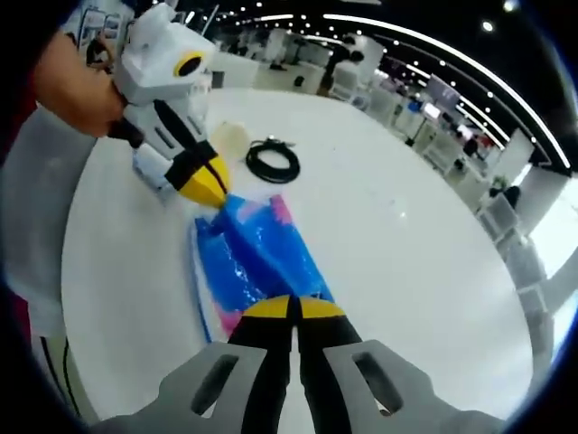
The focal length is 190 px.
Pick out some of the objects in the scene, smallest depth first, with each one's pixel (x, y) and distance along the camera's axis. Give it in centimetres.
beige tape roll: [231, 141]; 29.1 cm
black coiled cable: [260, 169]; 31.3 cm
white office chair: [441, 156]; 209.1 cm
computer monitor: [430, 110]; 214.2 cm
white office chair: [345, 86]; 239.2 cm
white office chair: [382, 106]; 259.7 cm

